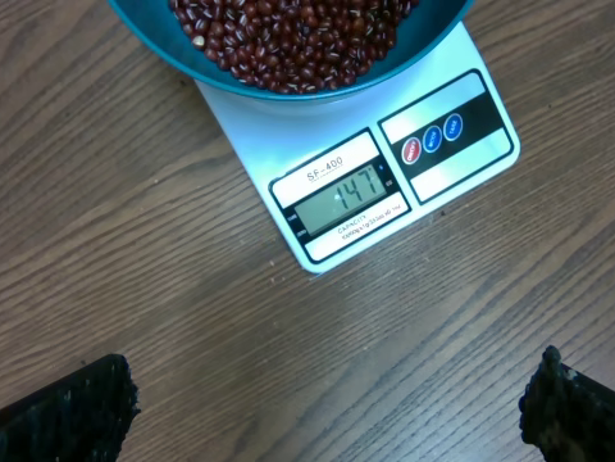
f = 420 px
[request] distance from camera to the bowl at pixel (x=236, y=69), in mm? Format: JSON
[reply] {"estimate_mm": 210}
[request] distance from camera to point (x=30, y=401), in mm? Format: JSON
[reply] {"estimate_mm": 74}
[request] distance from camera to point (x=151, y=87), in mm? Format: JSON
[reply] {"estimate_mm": 262}
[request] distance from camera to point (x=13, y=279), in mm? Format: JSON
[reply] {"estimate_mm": 266}
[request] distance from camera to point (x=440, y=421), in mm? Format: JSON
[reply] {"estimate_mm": 261}
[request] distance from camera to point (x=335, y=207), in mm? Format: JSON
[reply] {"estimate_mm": 243}
